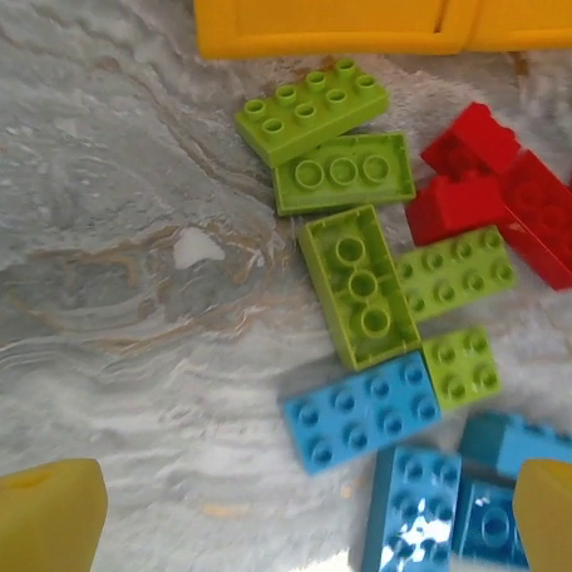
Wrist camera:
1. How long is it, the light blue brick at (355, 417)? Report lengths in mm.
64
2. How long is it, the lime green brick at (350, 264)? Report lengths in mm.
65
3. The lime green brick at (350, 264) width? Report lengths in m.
0.034
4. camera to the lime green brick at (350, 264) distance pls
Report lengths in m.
0.209
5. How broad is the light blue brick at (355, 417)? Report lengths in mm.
32
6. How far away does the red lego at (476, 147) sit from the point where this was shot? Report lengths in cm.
21.6
